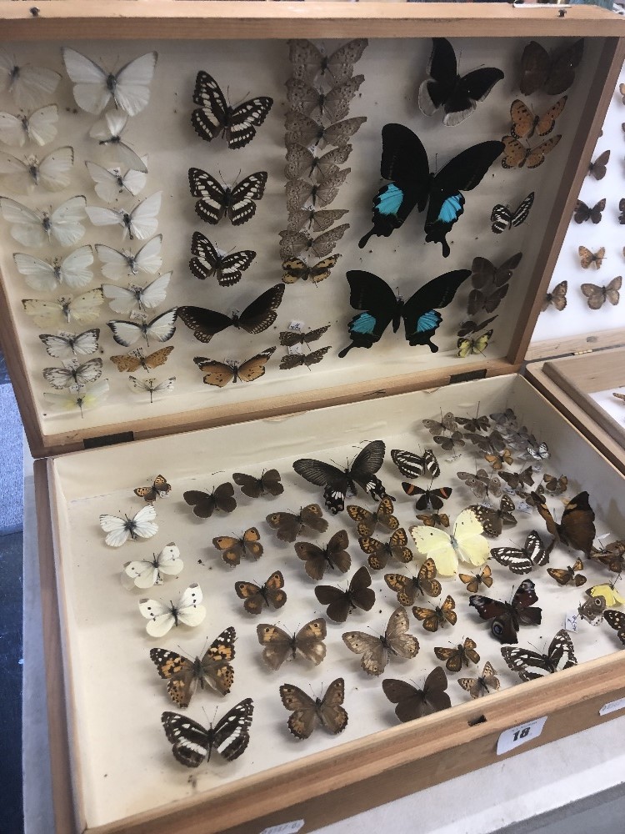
Q1. How far is it from the orange and brown butterfly at 197,669 over to the white butterfly at 110,82? Round it.
A1. 41 cm

Q2. How far is it from the black and white striped butterfly at 226,114 over to the pinned butterfly specimen at 425,183? Round it.
A2. 18 cm

Q3. How far away from the viewer does the pinned butterfly specimen at 425,183 sit? Round it.
A3. 73 cm

Q4. Not the length, the width: how wide is the pinned butterfly specimen at 425,183? Round it.
A4. 11 cm

